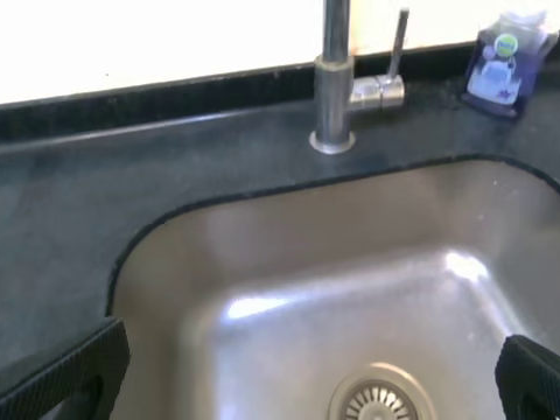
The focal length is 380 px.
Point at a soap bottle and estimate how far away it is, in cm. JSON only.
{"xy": [515, 44], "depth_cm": 38.9}
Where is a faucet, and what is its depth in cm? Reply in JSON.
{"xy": [345, 95], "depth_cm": 35.5}
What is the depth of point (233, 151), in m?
0.401
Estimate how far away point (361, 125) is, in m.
0.429
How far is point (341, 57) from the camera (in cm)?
33.6
